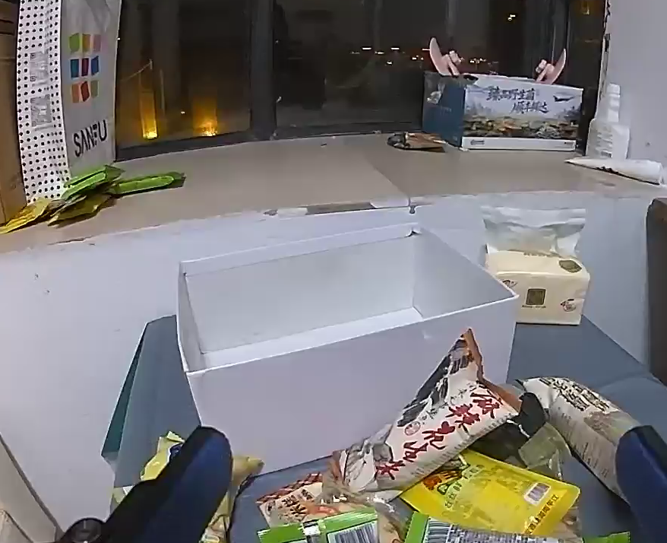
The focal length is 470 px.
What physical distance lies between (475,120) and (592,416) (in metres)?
0.717

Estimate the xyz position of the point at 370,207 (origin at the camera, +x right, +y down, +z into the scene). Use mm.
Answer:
(48, -85, 618)

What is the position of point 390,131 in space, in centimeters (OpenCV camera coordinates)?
(13.4, -35.0, 112.6)

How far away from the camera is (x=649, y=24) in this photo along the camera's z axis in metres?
0.682

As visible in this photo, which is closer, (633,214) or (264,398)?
(264,398)

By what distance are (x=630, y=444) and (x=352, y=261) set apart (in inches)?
18.19

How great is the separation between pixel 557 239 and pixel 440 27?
30.26 inches

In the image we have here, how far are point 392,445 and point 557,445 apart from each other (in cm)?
14.4

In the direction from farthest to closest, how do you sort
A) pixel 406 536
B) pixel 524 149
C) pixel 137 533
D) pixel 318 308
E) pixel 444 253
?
1. pixel 524 149
2. pixel 318 308
3. pixel 444 253
4. pixel 406 536
5. pixel 137 533

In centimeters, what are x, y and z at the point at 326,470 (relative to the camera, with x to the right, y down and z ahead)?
(-1.1, 16.5, 36.9)

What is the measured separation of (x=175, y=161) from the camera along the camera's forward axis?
0.938 metres

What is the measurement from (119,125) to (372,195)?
741mm

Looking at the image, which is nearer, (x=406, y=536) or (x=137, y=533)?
(x=137, y=533)

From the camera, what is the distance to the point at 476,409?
0.950ft

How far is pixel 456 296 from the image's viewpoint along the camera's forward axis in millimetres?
488

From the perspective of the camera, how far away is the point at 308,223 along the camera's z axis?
2.006ft

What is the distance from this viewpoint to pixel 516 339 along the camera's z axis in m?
0.526

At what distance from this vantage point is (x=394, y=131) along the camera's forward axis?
113.1 cm

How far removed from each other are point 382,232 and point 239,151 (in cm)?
54.9

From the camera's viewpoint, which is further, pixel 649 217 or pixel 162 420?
pixel 649 217

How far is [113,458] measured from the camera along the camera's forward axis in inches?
26.96

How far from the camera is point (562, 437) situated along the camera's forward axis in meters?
0.330

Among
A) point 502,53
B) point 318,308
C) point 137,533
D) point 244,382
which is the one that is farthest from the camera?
point 502,53
